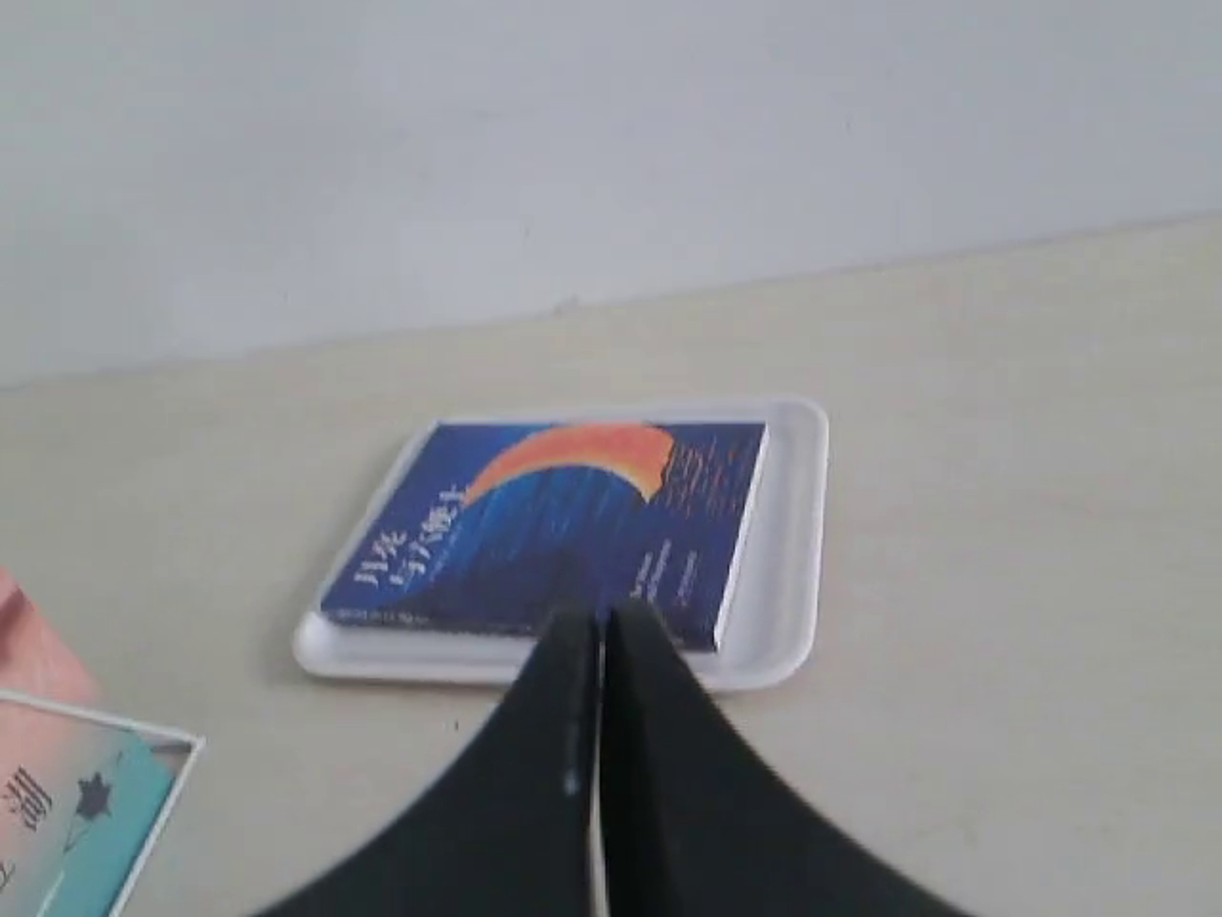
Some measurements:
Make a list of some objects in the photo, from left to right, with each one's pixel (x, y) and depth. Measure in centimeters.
1. dark blue book: [485, 528]; 49.9 cm
2. white tray: [772, 616]; 41.9 cm

